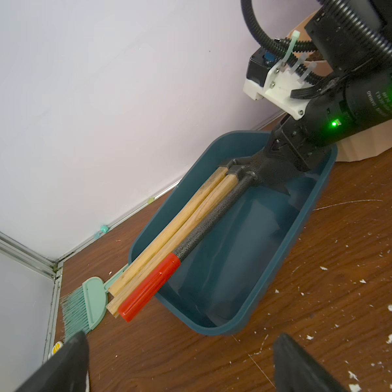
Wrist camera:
L/R offset to the small hoe near <205, 228> - 2 in right.
